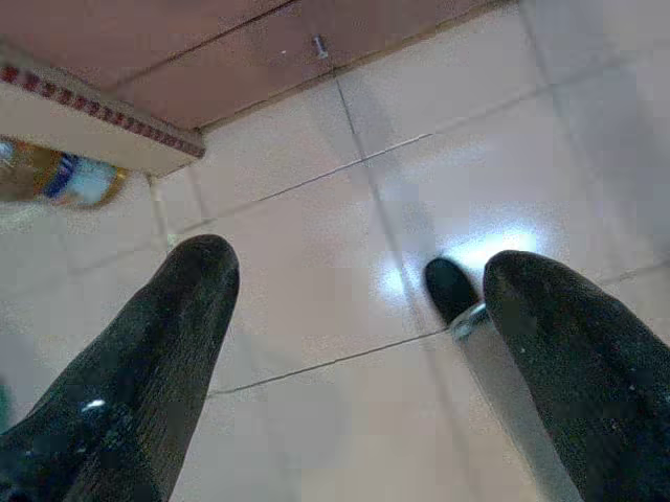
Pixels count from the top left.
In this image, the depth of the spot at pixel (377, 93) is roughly 0.66 m.
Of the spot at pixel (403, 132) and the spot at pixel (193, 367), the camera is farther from the spot at pixel (403, 132).
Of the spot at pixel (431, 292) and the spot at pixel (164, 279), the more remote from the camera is the spot at pixel (431, 292).
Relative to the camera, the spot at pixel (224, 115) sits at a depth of 0.70 m.
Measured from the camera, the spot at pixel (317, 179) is 0.68 m away.
